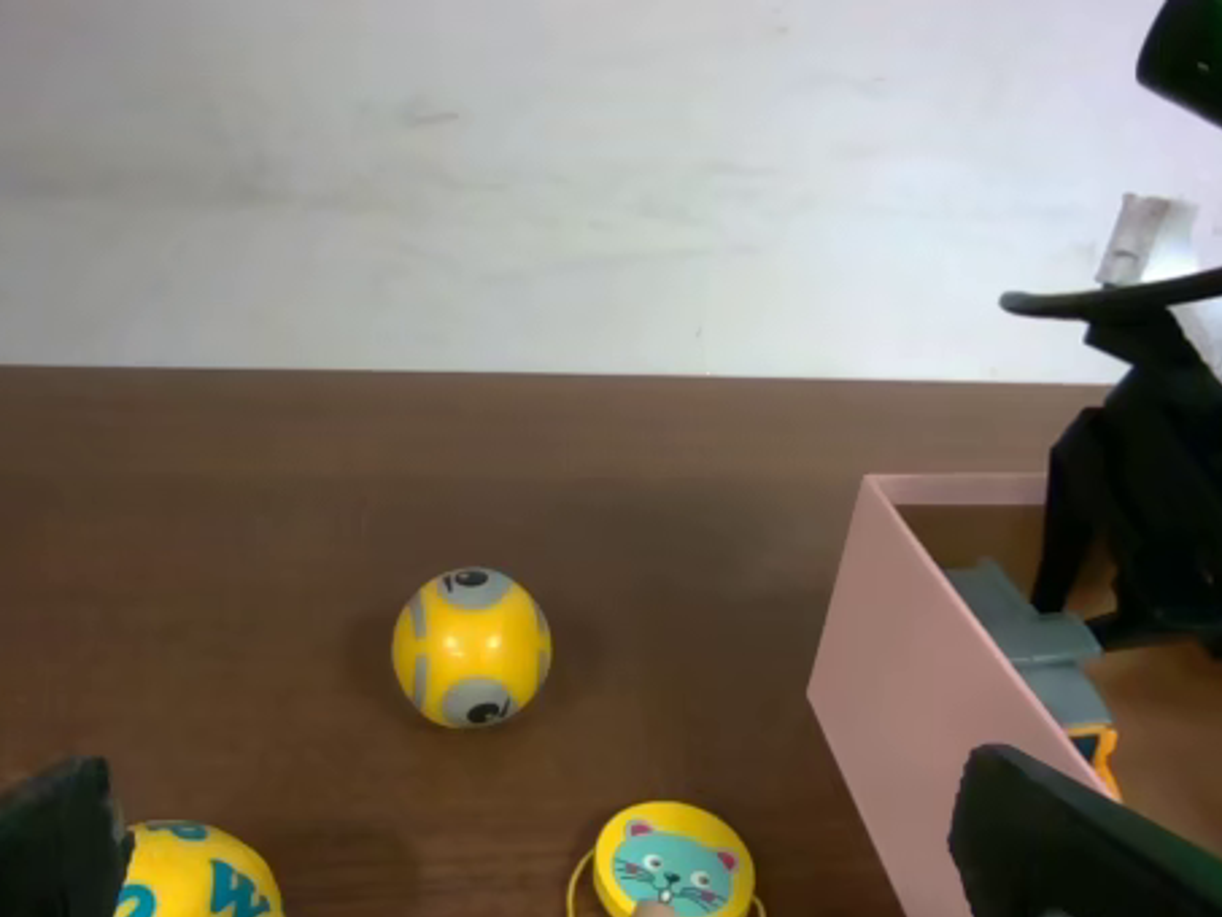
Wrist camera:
Grasp planning: width of the lettered ball located at (470, 651)? Answer: The true width of the lettered ball located at (470, 651) is 2.3 inches.
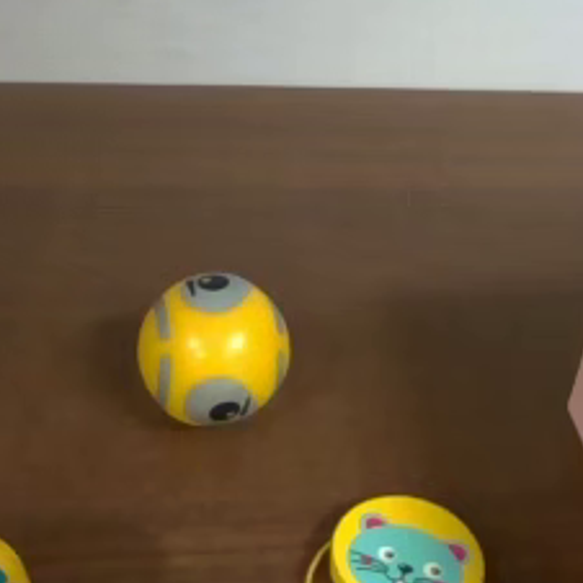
Grasp planning: width of the yellow lettered ball located at (212, 346)? Answer: The true width of the yellow lettered ball located at (212, 346) is 2.3 inches.
